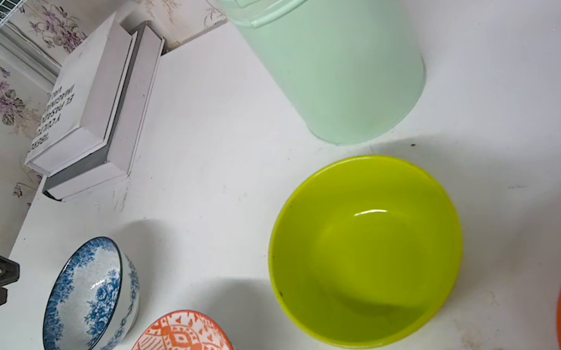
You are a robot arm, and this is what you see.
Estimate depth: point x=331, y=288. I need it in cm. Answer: Approximately 26.0 cm.
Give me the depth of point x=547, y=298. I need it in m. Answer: Approximately 0.222 m.
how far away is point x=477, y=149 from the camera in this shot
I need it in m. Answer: Approximately 0.278 m.
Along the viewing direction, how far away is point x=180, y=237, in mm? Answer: Approximately 374 mm.
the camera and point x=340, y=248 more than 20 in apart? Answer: No.
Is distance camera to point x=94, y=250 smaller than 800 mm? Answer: Yes.
